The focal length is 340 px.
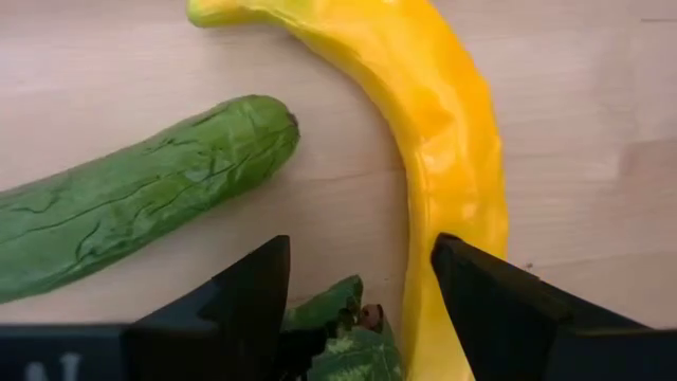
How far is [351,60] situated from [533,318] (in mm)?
89

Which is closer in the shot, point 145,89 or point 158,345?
point 158,345

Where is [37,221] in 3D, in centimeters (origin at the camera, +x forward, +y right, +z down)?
(10.2, -9.2, 1.0)

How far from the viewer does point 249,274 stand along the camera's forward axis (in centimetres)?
7.3

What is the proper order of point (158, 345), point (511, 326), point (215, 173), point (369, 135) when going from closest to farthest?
point (158, 345) → point (511, 326) → point (215, 173) → point (369, 135)

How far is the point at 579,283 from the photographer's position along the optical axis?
0.143 metres

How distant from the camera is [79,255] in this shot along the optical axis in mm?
104

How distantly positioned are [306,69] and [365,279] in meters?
0.088

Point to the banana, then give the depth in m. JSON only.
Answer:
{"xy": [444, 159], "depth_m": 0.111}

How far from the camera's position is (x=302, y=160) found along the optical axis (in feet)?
0.441

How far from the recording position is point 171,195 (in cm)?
10.4

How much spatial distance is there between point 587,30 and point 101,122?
19.7 cm

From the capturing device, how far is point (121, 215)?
4.07 inches

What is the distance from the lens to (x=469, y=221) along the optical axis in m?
0.114

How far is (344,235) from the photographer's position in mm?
137

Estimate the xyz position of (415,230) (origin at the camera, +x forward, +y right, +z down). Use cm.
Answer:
(11.8, 2.7, 1.4)

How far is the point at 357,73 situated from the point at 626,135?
117mm

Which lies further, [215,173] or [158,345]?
[215,173]
